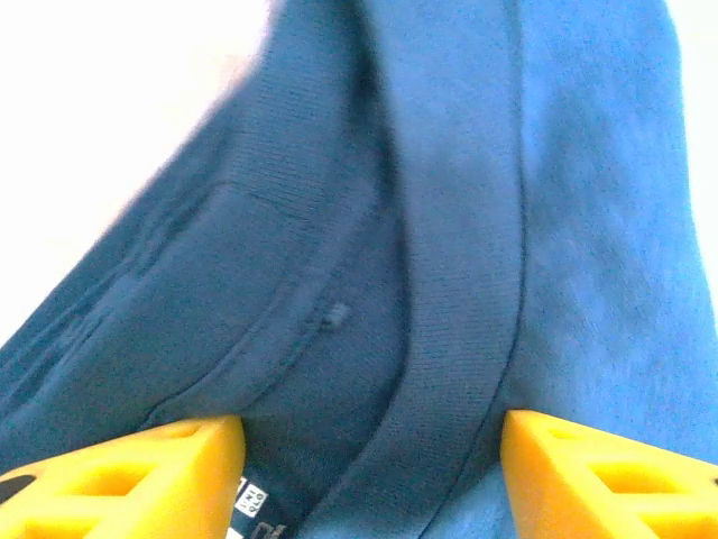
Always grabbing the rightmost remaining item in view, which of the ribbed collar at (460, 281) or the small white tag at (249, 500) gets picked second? the small white tag
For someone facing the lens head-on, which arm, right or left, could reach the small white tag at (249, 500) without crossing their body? right
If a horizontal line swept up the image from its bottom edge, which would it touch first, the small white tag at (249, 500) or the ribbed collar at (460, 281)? the small white tag
